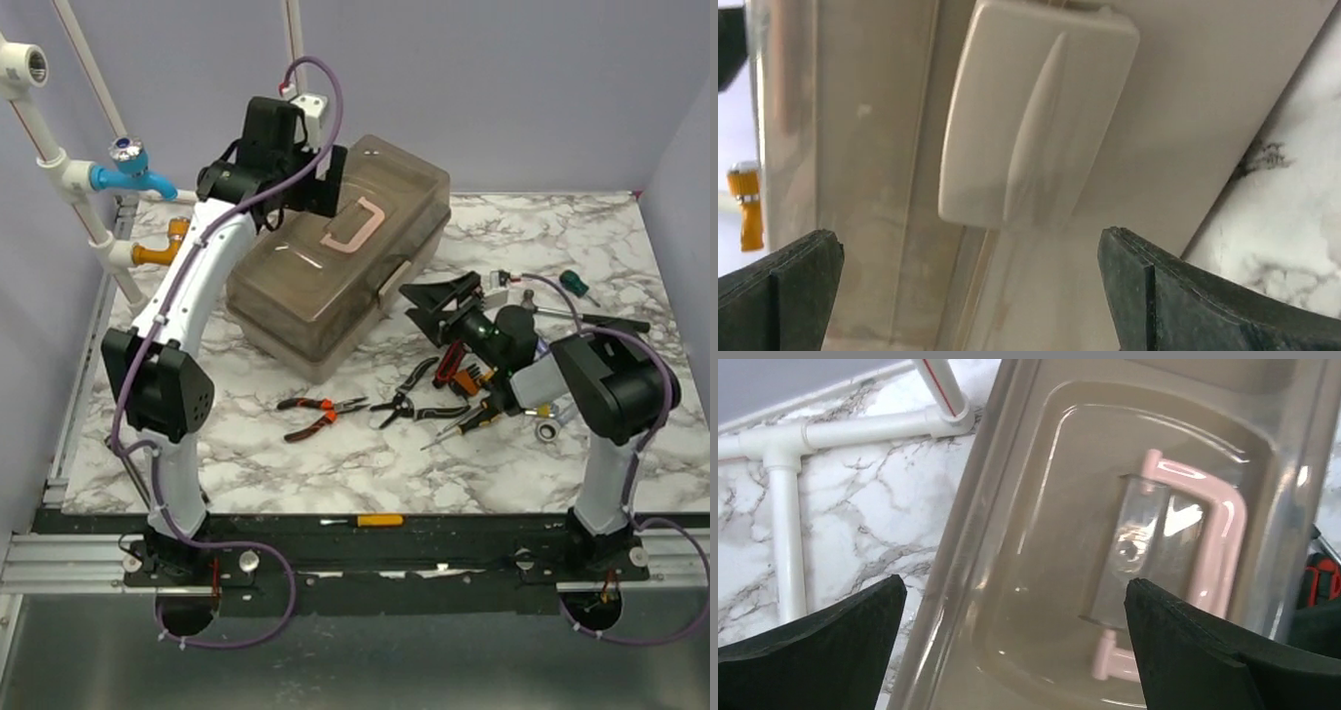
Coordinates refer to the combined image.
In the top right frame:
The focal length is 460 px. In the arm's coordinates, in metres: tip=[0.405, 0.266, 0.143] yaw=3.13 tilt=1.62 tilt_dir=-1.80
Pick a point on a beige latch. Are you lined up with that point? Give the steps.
Beige latch: pixel (1032, 112)
Where the gripper would land if it went straight down: (1309, 293)
Gap right in the picture ~ 0.034 m (measured in the arm's xy plane; from this camera angle, the point appears left of the landing spot)
Gap up in the picture ~ 0.031 m
Picture right, in the arm's axes = (cos(yaw), sin(yaw)) = (cos(3.13), sin(3.13)) = (-1.000, 0.012)
Picture up, in the arm's axes = (-sin(yaw), cos(yaw)) = (-0.012, -1.000)
Move = gap right * picture right + gap up * picture up = 0.034 * (-1.000, 0.012) + 0.031 * (-0.012, -1.000) = (-0.034, -0.031) m
New position = tip + move = (0.405, 0.266) + (-0.034, -0.031) = (0.371, 0.235) m
Length of the move = sqrt((-0.034)**2 + (-0.031)**2) = 0.046 m
Lined up (within 0.02 m)? 0.046 >= 0.02, so no
